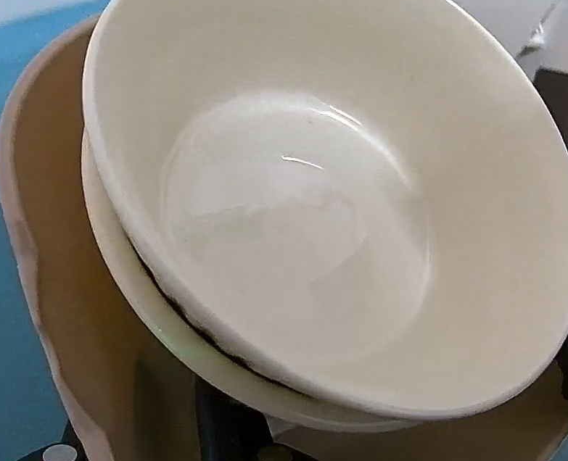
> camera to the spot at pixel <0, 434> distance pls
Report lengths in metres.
The depth is 0.146 m.
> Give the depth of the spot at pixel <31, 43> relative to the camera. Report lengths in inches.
Estimated at 9.4 in.
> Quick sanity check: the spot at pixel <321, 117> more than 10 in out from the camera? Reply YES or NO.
NO
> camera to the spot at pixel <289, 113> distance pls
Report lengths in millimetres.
Around 134 mm.
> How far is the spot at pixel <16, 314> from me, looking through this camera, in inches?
Somewhere near 6.8 in.
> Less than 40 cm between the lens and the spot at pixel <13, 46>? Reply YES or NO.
YES
